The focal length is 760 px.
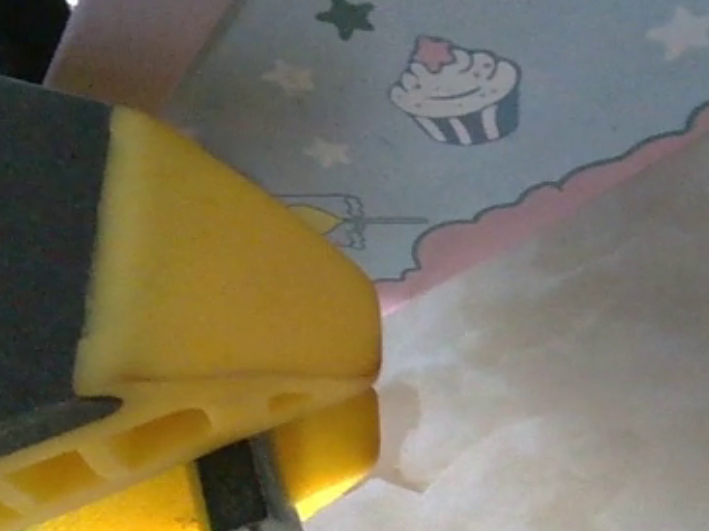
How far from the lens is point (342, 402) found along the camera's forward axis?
0.11 metres

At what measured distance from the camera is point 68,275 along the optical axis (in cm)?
7.2

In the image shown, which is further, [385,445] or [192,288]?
[385,445]

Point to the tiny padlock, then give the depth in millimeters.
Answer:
[246,510], 89 millimeters

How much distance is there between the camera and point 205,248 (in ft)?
0.27

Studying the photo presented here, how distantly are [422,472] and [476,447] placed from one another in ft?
0.05

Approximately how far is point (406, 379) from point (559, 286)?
0.146 feet

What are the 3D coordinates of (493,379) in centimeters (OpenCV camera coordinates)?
(2.9, 2.4, 16.0)

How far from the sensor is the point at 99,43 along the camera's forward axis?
0.10 metres

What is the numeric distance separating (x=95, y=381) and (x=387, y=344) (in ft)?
0.42

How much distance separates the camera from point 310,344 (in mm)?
87

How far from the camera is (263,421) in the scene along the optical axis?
88 millimetres

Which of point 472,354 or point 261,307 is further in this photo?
point 472,354

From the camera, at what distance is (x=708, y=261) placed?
0.13 m

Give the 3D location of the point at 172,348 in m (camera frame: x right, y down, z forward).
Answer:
(-0.018, 0.008, 0.072)

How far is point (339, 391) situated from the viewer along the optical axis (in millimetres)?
92

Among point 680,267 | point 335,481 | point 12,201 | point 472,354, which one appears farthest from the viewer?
point 472,354
